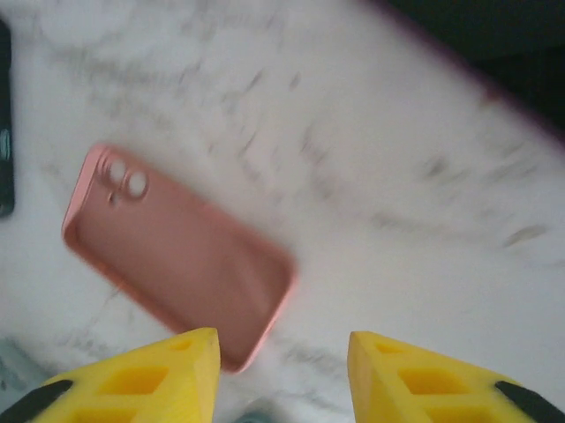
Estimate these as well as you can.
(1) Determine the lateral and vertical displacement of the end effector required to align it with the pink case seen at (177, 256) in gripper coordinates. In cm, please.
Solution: Go 6.3 cm to the left and 3.5 cm down.
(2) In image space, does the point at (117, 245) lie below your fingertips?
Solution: No.
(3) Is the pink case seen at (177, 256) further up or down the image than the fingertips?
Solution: The pink case seen at (177, 256) is further up in the image.
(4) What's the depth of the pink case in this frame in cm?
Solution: 20.3 cm, roughly.
